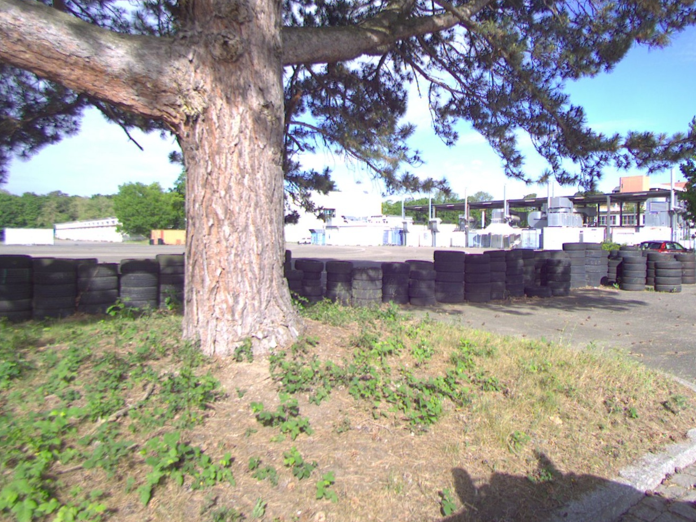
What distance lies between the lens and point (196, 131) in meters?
4.51

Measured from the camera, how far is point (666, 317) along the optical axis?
9403 mm

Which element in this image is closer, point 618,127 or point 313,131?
point 313,131

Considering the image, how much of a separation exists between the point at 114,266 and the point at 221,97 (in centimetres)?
615

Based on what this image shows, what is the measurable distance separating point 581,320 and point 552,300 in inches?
115

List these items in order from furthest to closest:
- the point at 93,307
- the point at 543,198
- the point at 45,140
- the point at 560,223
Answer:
the point at 543,198
the point at 560,223
the point at 45,140
the point at 93,307

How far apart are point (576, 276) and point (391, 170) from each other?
923 cm

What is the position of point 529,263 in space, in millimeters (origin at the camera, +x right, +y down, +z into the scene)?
(4761, 67, 13436)

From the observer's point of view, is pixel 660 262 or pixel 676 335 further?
pixel 660 262

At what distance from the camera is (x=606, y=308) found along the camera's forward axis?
413 inches

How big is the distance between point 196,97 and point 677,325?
828 centimetres

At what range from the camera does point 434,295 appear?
39.8ft

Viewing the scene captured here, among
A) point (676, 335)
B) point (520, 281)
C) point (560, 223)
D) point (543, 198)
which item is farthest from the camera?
point (543, 198)

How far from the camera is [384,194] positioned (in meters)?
8.21

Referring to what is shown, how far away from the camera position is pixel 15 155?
9.08 metres

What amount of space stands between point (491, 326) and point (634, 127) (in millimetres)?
4290

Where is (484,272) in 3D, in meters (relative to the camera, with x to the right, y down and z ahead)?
(3.21, 0.25, 12.09)

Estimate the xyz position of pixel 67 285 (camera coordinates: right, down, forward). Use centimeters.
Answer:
(-466, 38, 922)

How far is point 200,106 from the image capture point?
4406mm

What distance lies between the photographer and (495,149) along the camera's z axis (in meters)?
7.92

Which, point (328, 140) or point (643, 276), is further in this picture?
point (643, 276)

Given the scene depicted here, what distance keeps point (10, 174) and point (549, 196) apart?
68214 millimetres

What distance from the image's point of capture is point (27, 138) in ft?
29.4
